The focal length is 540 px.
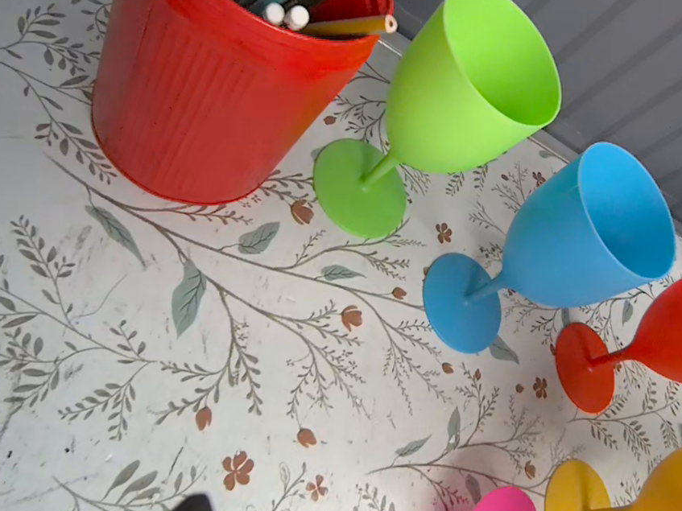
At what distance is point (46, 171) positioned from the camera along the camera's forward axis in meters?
0.329

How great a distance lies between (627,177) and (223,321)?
255mm

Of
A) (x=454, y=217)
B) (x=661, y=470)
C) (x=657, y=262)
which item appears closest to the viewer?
(x=657, y=262)

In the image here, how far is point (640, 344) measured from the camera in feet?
1.246

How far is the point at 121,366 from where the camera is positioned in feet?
1.029

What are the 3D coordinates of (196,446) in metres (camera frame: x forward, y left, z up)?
(0.315, 0.068, -0.090)

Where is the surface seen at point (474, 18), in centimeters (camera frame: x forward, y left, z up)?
(29.4, -7.6, 12.7)

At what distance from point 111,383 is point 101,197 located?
93 millimetres

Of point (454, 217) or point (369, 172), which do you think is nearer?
point (369, 172)

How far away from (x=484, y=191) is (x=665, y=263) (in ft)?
0.670

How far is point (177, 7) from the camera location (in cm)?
23.0

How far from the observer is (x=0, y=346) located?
11.74 inches

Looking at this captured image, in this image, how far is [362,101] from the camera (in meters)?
0.440

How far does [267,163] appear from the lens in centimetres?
32.7

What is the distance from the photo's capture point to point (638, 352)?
0.386m

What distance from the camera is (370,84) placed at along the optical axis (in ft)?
1.472

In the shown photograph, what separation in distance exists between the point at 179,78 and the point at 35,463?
0.559ft

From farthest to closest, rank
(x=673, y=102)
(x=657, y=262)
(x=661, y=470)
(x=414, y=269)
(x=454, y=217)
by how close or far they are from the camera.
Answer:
(x=673, y=102)
(x=454, y=217)
(x=414, y=269)
(x=661, y=470)
(x=657, y=262)

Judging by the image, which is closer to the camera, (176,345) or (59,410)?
(59,410)

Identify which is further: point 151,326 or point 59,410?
point 151,326

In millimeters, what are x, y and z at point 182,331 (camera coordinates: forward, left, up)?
(330, 80, -37)

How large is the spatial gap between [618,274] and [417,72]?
5.75 inches

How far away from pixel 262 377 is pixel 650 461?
356 millimetres
